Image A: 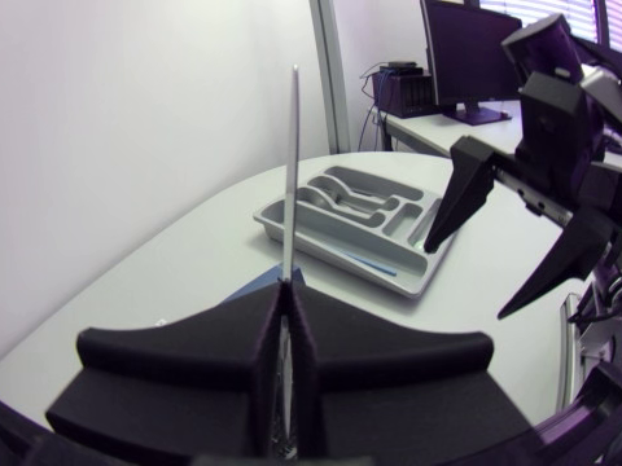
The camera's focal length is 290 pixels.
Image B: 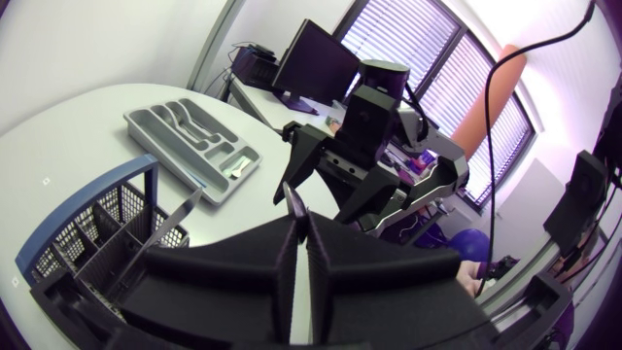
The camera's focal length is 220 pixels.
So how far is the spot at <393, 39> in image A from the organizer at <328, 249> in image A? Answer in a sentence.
A string stretched from the spot at <393, 39> in image A to the organizer at <328, 249> in image A would measure 1.91 m.
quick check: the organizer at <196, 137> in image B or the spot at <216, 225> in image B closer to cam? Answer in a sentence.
When the organizer at <196, 137> in image B and the spot at <216, 225> in image B are compared by distance to the camera, the closer is the spot at <216, 225> in image B.
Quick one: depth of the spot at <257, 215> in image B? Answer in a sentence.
The spot at <257, 215> in image B is at a depth of 0.52 m.
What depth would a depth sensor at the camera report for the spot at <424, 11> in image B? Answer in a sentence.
Looking through the camera, the spot at <424, 11> in image B is about 1.84 m away.
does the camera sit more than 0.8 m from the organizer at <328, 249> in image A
No.
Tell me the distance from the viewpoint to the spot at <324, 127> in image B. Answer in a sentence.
In camera coordinates, the spot at <324, 127> in image B has a depth of 1.49 m.
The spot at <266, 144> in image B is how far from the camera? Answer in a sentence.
The spot at <266, 144> in image B lies at roughly 0.84 m from the camera.
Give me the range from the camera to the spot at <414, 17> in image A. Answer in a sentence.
The range from the camera to the spot at <414, 17> in image A is 1.52 m.
